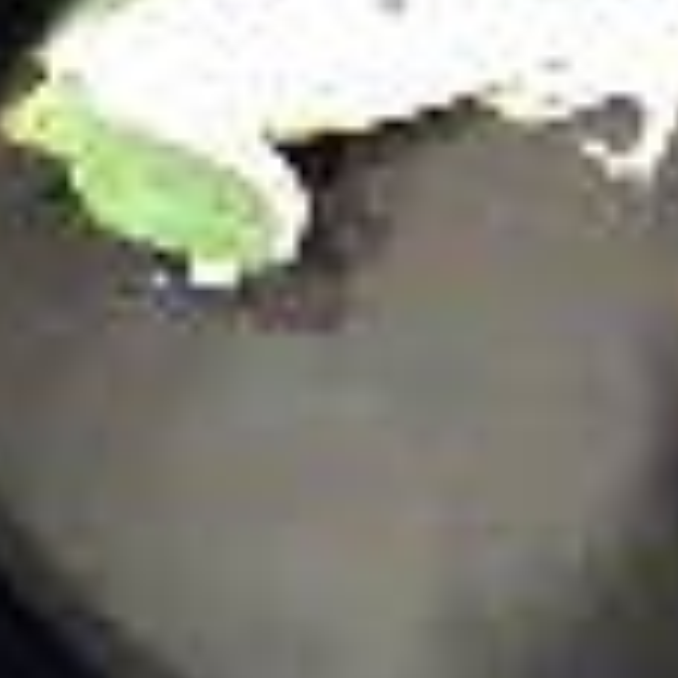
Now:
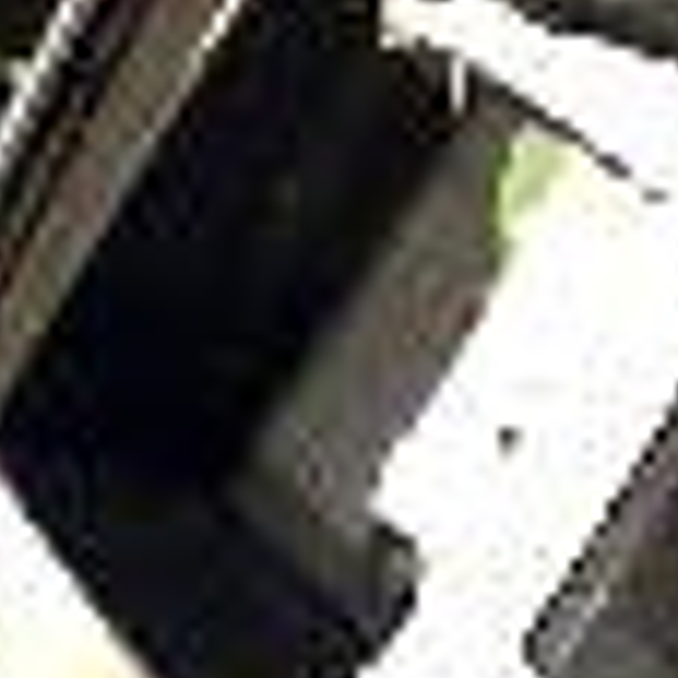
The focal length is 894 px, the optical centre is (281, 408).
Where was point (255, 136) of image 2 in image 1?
out of view
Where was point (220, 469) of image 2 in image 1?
out of view
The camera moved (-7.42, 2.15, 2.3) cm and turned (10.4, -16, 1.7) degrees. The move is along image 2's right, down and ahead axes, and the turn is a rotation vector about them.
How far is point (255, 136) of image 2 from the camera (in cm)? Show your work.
Same point in image 1: out of view, so can't triangulate
Depth ≈ 31.8 cm
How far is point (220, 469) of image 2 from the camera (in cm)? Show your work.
Same point in image 1: out of view, so can't triangulate
Depth ≈ 40.3 cm
